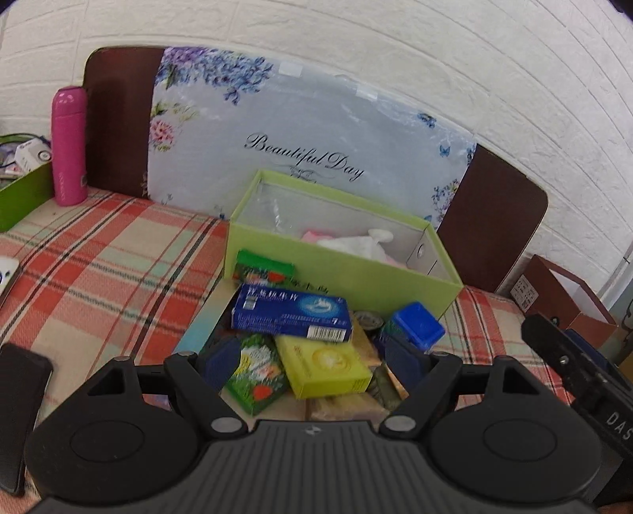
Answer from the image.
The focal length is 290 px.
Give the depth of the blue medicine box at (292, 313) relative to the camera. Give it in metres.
0.266 m

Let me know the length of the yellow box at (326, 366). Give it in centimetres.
7.8 cm

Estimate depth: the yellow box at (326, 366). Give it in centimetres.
24.3 cm

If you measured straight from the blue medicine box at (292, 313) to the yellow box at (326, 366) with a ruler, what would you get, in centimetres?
5.8 cm

